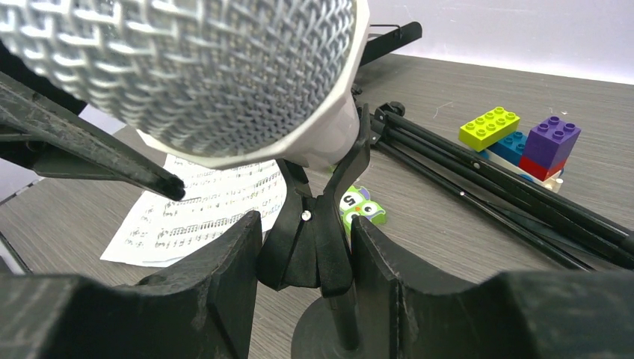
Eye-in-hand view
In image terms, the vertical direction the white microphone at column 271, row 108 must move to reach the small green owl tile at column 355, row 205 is down.
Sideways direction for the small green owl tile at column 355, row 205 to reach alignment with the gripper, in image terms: left.
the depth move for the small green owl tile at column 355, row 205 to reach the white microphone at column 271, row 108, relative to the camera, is closer
